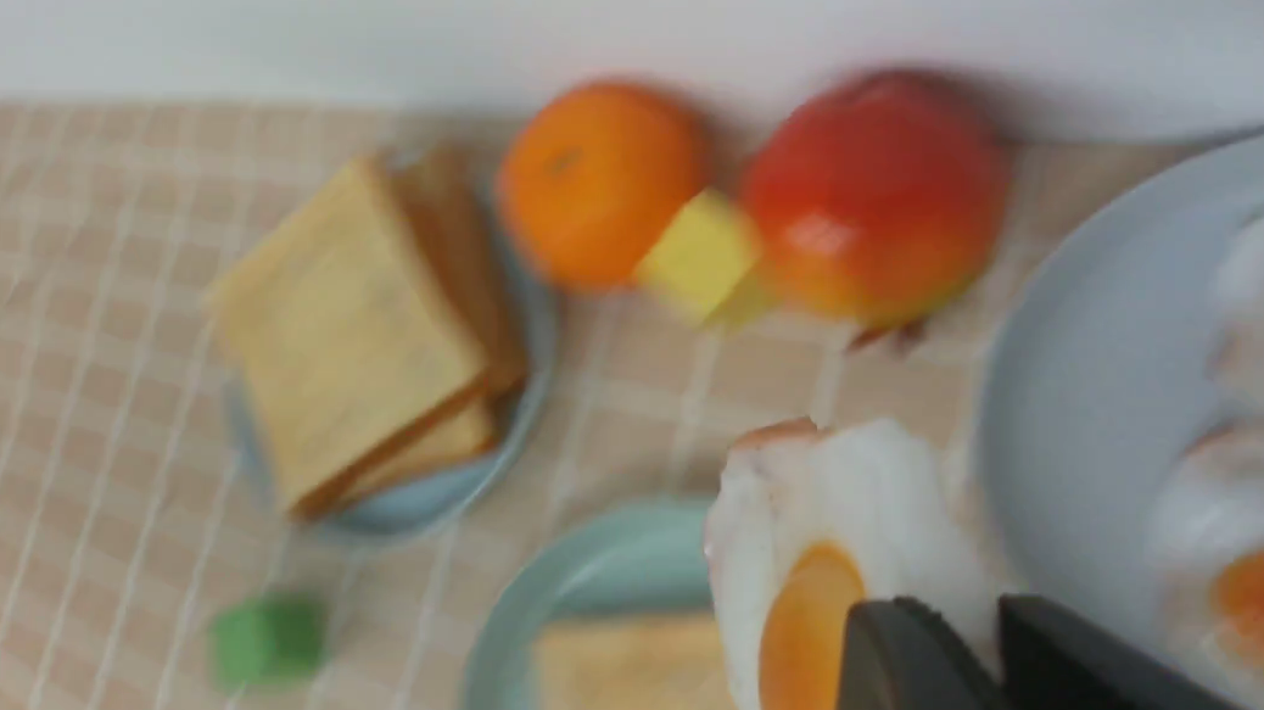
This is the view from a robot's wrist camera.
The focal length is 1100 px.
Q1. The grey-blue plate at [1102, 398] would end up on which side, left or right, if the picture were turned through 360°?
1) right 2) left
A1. 1

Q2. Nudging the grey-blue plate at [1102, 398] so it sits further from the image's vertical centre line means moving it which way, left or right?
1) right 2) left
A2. 1

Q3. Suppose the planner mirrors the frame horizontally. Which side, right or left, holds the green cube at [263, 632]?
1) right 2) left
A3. 1

